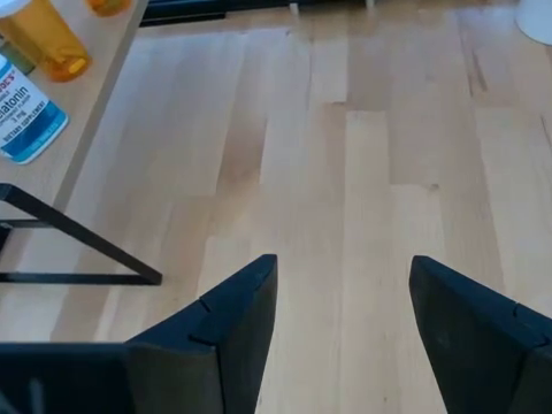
1. Please report the distance between the lens and pixel (438, 344).
Close to 3.3 in.
2. Compare the depth of pixel (539, 322) and pixel (36, 61). Which is farther?
Pixel (36, 61) lies farther out.
3. From the camera, how far is pixel (413, 246)?
About 13.2 in.
4. Is the camera more than 6 in away from pixel (499, 280)? Answer yes or no.
yes
5. Verify: pixel (520, 322) has smaller depth from the camera than pixel (385, 139). Answer yes or no.
yes
6. Can you estimate how far pixel (413, 246) is from pixel (385, 139)?
That's roughly 4.9 in.
7. What is the direct line distance between pixel (539, 322) and pixel (499, 280)?
roughly 11.4 in
8. Between pixel (36, 61) and pixel (520, 322), how far is it?
That's roughly 13.9 in.
